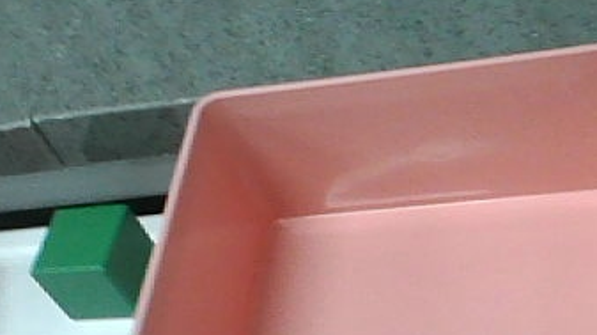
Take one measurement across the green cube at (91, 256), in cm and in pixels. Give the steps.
True span ≈ 7.3 cm
Endpoints: (74, 318), (107, 204)
Apparent span = √((107 − 74)² + (318 − 204)²) = 119 px
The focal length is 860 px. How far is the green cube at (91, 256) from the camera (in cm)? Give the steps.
Distance from the camera = focal length × true span / apparent span = 860 × 7.3 / 119 = 52.8 cm
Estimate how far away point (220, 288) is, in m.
0.467
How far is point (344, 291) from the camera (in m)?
0.504
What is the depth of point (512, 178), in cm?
49.9
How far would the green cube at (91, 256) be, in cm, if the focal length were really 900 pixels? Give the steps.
Distance from the camera = focal length × true span / apparent span = 900 × 7.3 / 119 = 55.2 cm
